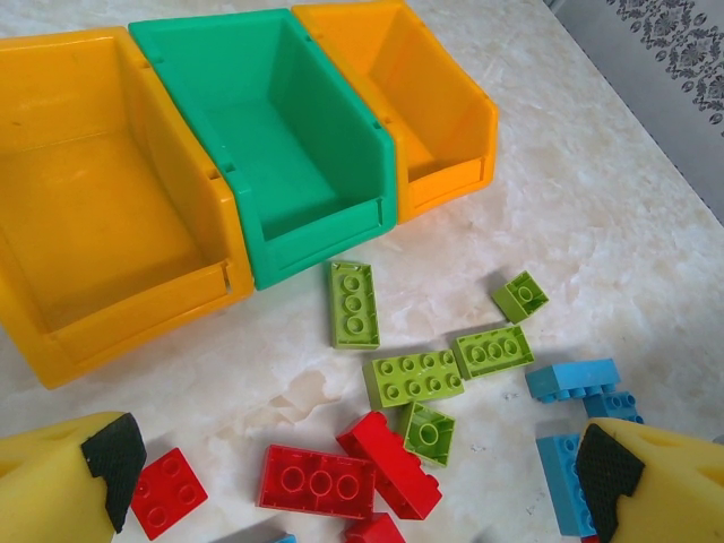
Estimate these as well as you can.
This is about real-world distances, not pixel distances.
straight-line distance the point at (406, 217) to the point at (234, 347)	16 centimeters
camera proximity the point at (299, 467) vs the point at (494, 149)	the point at (299, 467)
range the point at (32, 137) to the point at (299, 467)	27 centimeters
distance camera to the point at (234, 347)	29 centimeters
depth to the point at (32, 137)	29 centimeters
